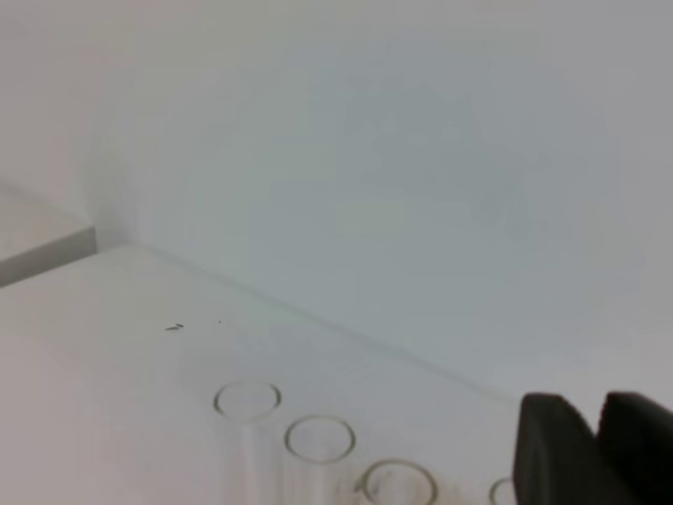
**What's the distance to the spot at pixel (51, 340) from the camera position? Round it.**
0.44 m.

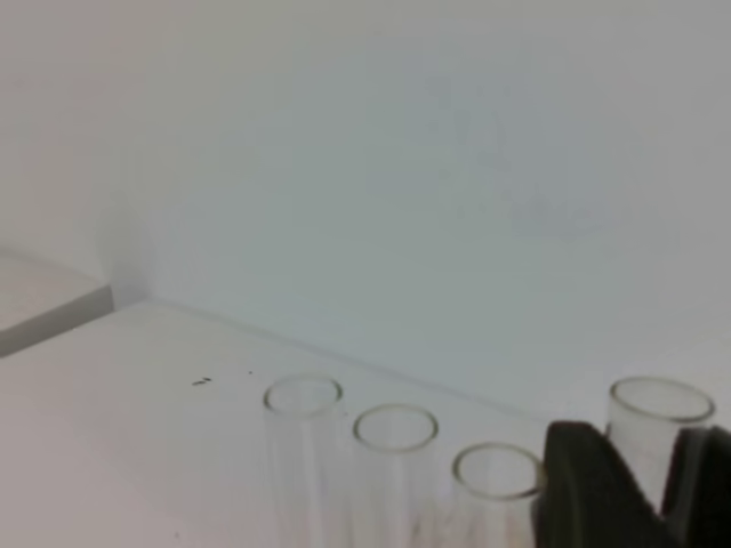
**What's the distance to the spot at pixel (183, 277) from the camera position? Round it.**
0.54 m.

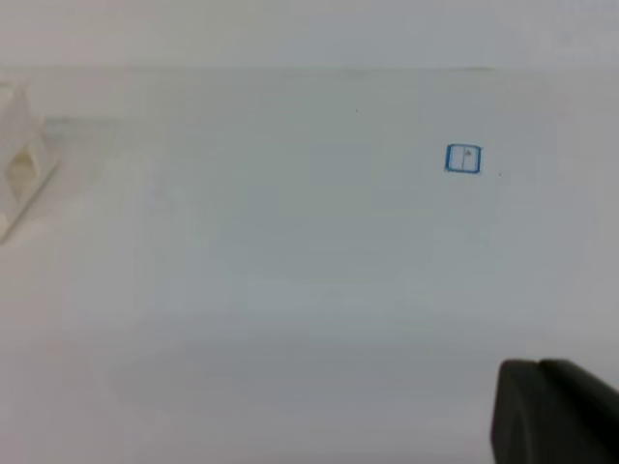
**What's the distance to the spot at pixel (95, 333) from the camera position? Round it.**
0.29 m.

